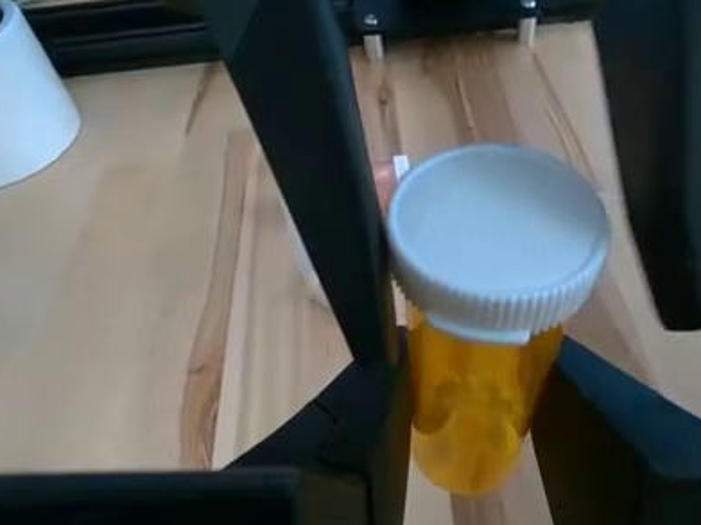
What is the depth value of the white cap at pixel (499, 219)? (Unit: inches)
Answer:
around 2.9 inches
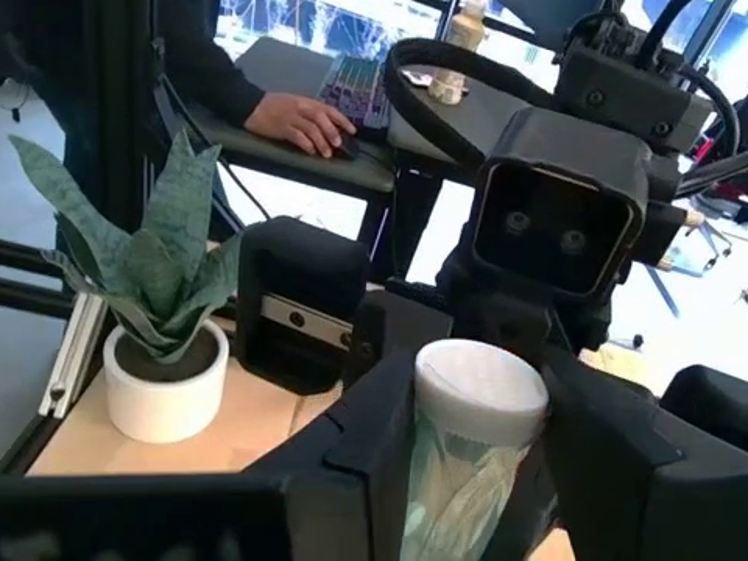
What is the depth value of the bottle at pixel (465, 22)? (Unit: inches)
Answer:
around 35.4 inches
